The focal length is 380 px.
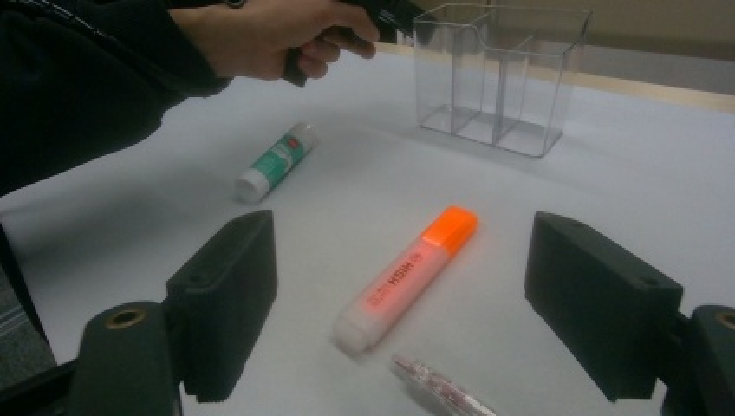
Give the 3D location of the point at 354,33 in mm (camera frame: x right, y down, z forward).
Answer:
(-11, -153, 330)

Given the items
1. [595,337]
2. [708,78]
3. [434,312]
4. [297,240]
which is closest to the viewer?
[595,337]

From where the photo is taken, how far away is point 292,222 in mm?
287

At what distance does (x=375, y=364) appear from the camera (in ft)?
0.631

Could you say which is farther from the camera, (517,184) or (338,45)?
(338,45)

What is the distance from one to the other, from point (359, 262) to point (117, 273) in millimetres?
173

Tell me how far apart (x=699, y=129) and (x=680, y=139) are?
0.028 meters

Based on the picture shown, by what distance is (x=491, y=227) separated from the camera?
260mm

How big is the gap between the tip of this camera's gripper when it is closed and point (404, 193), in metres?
0.191

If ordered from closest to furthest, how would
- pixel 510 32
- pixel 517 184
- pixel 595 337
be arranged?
pixel 595 337, pixel 517 184, pixel 510 32

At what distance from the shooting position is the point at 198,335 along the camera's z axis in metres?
0.066

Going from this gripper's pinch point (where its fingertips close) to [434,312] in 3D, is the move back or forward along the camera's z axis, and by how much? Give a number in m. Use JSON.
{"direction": "forward", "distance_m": 0.100}

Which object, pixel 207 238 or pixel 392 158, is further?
pixel 392 158

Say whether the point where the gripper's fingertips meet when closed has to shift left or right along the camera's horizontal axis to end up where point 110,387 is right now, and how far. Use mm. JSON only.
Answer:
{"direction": "left", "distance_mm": 42}

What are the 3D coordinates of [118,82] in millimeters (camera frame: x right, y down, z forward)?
(-167, -85, 252)

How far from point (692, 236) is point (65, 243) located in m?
0.448

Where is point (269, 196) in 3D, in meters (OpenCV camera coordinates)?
(-0.082, -0.010, 0.316)

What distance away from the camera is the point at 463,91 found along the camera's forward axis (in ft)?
1.067

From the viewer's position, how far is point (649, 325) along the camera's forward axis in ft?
0.215

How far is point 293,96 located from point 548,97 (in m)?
0.307

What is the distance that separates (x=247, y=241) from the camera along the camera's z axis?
8.0cm

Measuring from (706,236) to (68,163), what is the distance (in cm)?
42.9

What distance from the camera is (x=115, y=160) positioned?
395 millimetres

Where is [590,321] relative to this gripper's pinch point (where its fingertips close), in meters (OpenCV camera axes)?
(0.037, 0.017, -0.035)

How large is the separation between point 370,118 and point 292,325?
0.841 ft

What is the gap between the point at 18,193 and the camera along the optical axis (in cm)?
36.3

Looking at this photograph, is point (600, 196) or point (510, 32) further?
point (510, 32)
